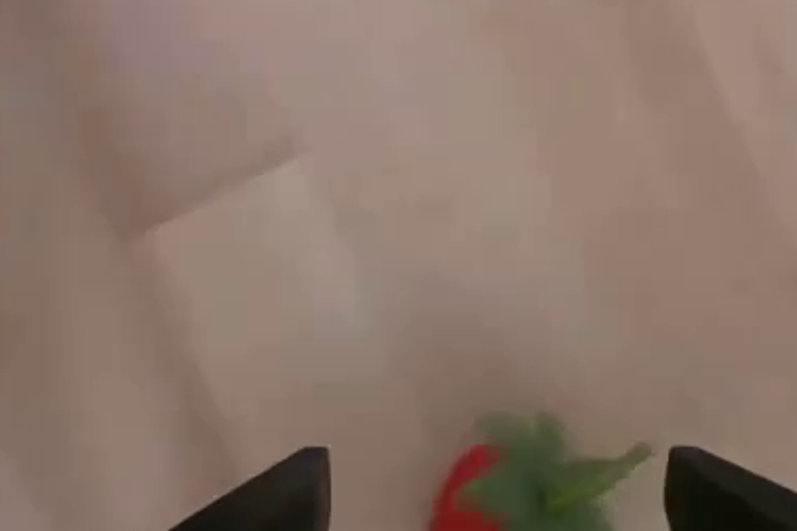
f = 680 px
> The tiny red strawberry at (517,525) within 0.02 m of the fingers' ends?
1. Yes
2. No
2
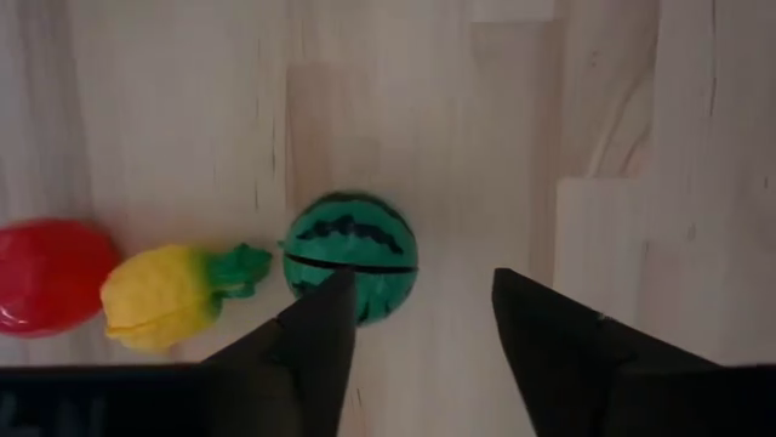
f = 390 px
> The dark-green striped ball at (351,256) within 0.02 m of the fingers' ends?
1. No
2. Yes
1
